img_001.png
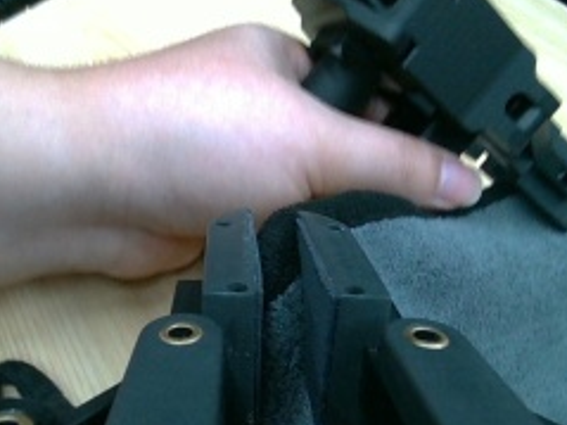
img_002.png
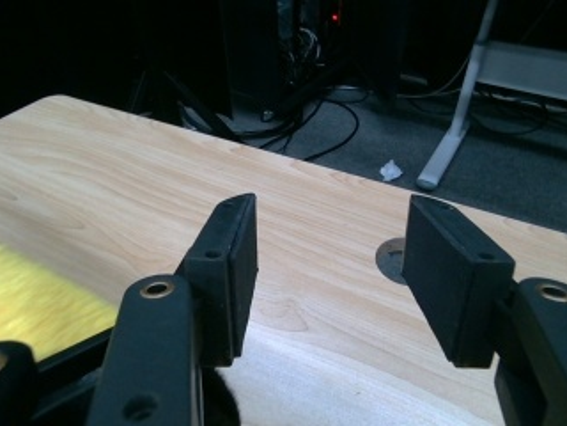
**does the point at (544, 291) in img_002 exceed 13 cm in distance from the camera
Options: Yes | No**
No

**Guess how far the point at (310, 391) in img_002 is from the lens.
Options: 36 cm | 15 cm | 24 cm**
24 cm

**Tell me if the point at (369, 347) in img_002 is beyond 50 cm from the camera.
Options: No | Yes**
No

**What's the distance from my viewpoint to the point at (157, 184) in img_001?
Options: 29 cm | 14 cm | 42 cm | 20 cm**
14 cm

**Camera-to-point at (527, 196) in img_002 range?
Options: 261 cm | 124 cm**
124 cm

